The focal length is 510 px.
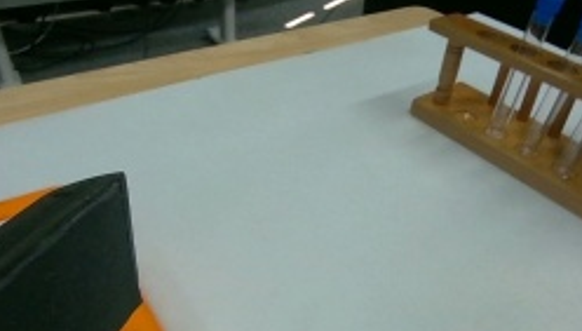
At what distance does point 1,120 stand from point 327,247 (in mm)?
298

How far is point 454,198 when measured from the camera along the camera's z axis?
34.7 cm

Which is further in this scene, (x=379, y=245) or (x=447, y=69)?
(x=447, y=69)

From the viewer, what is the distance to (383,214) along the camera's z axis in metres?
0.330

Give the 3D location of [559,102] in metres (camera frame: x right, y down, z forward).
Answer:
(0.196, -0.046, 0.355)

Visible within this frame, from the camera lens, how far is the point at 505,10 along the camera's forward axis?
123.9 cm

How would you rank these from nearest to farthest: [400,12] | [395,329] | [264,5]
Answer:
[395,329]
[400,12]
[264,5]

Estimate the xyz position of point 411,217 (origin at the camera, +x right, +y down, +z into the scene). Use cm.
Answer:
(8.0, 3.4, 33.0)

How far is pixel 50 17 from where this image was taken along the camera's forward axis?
6.732ft

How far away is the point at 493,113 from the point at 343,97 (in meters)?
0.133

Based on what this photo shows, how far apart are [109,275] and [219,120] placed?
0.337 m

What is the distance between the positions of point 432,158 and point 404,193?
5.4 centimetres

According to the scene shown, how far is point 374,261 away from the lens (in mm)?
297

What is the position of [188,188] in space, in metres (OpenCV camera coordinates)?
(-0.066, 0.016, 0.343)

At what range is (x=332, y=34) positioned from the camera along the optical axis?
0.623 metres

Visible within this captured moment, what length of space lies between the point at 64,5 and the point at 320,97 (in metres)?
1.925

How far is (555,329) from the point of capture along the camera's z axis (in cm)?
26.0

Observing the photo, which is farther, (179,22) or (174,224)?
(179,22)

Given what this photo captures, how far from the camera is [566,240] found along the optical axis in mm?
316

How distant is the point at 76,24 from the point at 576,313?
2.153m

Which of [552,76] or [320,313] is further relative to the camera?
[552,76]

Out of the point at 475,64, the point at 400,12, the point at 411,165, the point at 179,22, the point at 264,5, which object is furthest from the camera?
the point at 264,5

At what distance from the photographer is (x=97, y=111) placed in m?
0.416
